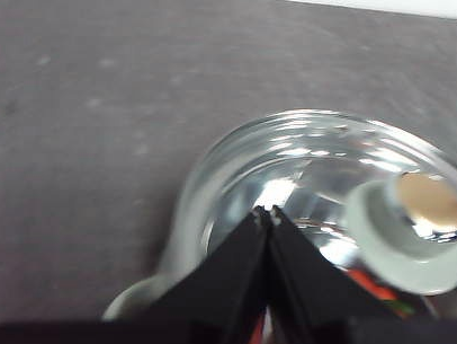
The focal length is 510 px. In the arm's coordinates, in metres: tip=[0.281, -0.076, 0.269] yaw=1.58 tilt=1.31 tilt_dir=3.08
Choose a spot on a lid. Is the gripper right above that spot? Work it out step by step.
Lid: at (324, 185)
Going straight down, the gripper lands: below the image
Gap right in the image ≈ 0.086 m
Gap up in the image ≈ 0.189 m
Image right, in the arm's axes = (cos(yaw), sin(yaw)) = (cos(1.58), sin(1.58)) = (-0.009, 1.000)
Image up, in the arm's axes = (-sin(yaw), cos(yaw)) = (-1.000, -0.009)
Move = gap right × image right + gap up × image up = 0.086 × (-0.009, 1.000) + 0.189 × (-1.000, -0.009) = (-0.190, 0.084) m
Target = tip + move = (0.281, -0.076) + (-0.190, 0.084) = (0.091, 0.008) m
Length of the move = √((-0.190)² + 0.084²) = 0.208 m
Lined up (within 0.02 m)? 0.208 ≥ 0.02, so no
